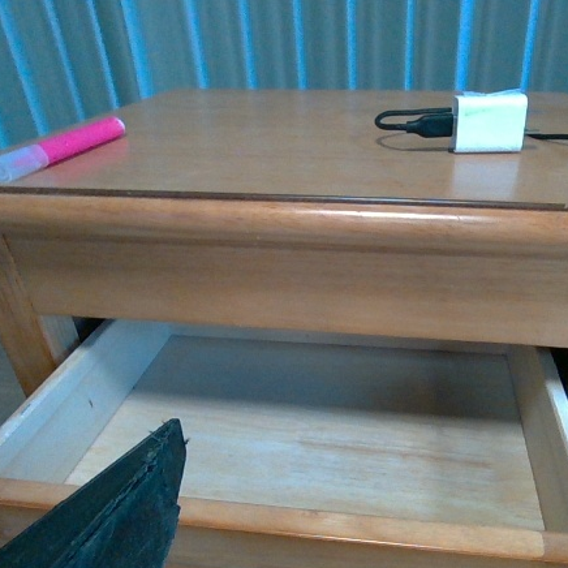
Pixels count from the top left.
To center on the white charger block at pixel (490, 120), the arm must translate right.
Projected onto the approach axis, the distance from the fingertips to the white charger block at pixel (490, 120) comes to 11.8 inches.
